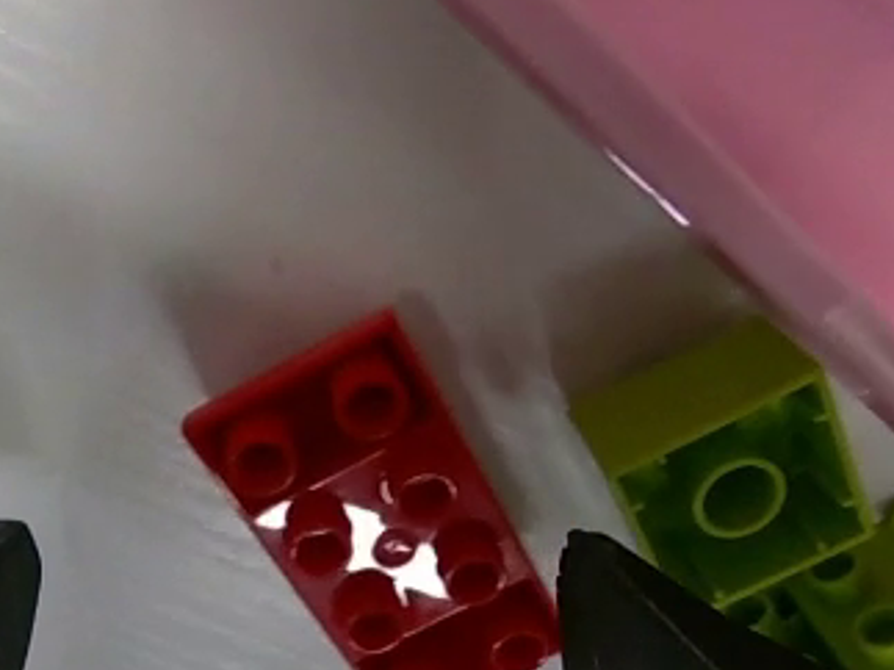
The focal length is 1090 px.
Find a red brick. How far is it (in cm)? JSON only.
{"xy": [377, 510], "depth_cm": 14.8}
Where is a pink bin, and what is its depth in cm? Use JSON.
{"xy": [881, 6], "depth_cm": 14.1}
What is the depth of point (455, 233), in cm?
15.1
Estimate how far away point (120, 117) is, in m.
0.14
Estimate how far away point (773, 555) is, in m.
0.16
